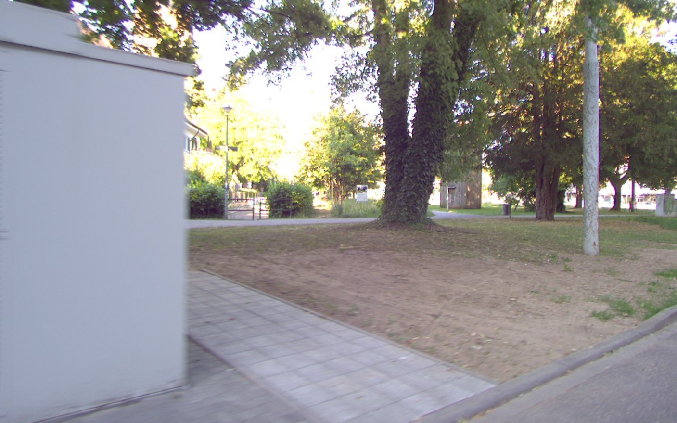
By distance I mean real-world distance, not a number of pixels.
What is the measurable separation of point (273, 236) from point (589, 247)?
769 centimetres

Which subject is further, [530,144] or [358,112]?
[358,112]

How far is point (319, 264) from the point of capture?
8.62 metres

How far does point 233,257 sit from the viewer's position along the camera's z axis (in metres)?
9.18

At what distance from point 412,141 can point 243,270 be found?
6995mm

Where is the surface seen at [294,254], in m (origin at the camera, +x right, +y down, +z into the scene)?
(-0.88, 0.82, 9.61)

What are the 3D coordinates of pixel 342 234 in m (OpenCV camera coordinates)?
(0.09, 0.54, 11.96)

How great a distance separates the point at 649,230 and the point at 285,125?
59.7 meters

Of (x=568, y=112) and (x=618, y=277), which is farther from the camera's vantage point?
(x=568, y=112)

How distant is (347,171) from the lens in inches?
1621

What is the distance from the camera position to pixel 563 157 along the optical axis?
1966 cm

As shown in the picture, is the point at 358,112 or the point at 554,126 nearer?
the point at 554,126

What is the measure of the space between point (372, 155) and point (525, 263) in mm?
6730

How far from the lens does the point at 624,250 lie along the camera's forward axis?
1227cm

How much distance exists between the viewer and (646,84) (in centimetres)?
1957

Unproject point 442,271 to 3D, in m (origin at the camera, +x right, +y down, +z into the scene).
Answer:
(1.80, 0.99, 8.37)

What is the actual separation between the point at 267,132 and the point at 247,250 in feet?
200

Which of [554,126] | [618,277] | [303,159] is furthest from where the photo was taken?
[303,159]

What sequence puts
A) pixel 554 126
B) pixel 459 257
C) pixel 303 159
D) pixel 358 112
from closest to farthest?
pixel 459 257 < pixel 554 126 < pixel 303 159 < pixel 358 112

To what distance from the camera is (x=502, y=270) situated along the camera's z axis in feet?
28.2

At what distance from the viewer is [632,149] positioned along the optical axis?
21.3m

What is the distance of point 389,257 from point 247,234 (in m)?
5.25

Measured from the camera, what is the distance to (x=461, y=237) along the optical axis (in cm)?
1213
